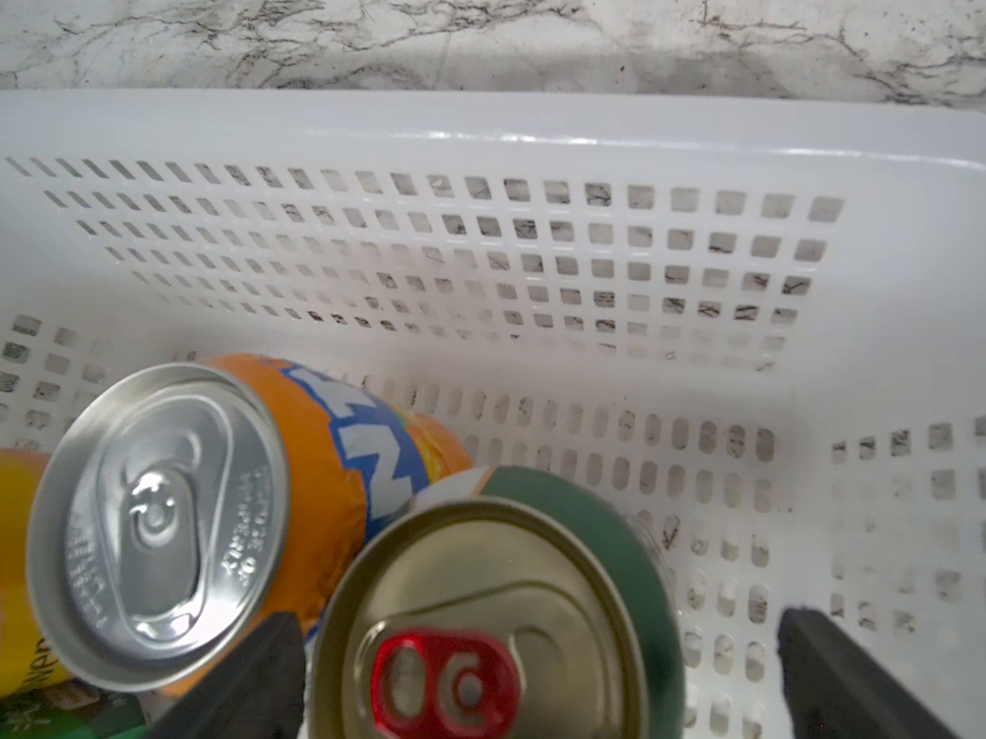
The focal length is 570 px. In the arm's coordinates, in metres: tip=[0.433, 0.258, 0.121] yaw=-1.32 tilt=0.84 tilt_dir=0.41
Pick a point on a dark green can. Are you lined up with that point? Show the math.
Dark green can: pixel (484, 667)
Spot straight below the gripper: (531, 651)
Offset right in the image ≈ -0.004 m
Offset up in the image ≈ -0.001 m
Image right, in the arm's axes = (cos(yaw), sin(yaw)) = (cos(-1.32), sin(-1.32)) = (0.248, -0.969)
Image up, in the arm's axes = (-sin(yaw), cos(yaw)) = (0.969, 0.248)
Move = offset right × image right + offset up × image up = -0.004 × (0.248, -0.969) + (-0.001) × (0.969, 0.248) = (-0.002, 0.004) m
Goal = tip + move = (0.433, 0.258) + (-0.002, 0.004) = (0.431, 0.262) m
Length of the move = √((-0.002)² + 0.004²) = 0.004 m
Lined up (within 0.02 m)? 0.004 < 0.02, so yes
